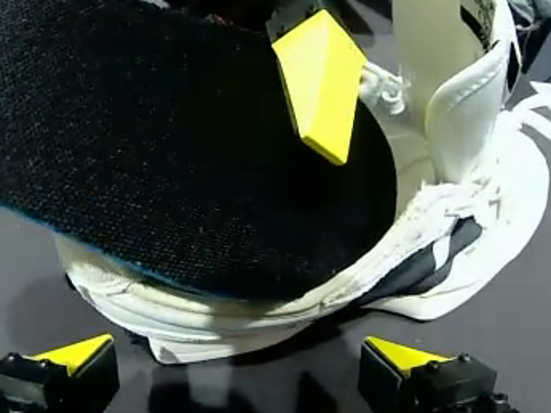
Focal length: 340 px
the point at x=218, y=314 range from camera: 10.2 cm
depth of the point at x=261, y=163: 8.3 cm
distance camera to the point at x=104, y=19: 5.9 cm
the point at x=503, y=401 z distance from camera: 6.0 cm
